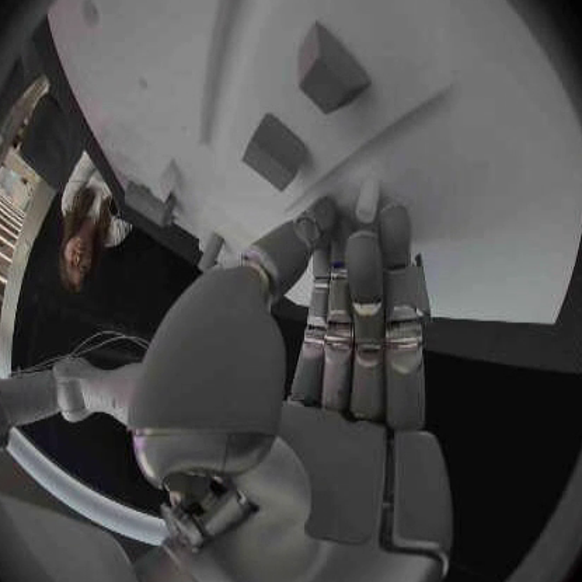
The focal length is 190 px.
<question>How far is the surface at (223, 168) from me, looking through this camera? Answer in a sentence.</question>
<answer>Seen from the camera, the surface at (223, 168) lies at a depth of 119 mm.</answer>
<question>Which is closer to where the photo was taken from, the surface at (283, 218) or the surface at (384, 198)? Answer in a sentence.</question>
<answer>Weighing the surface at (283, 218) against the surface at (384, 198) for camera distance, the nearer is the surface at (384, 198).</answer>
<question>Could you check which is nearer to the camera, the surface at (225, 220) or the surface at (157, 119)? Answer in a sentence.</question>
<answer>Depth-wise, of the surface at (225, 220) and the surface at (157, 119), the nearer is the surface at (157, 119).</answer>
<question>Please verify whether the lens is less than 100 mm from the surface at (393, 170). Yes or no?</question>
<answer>yes</answer>
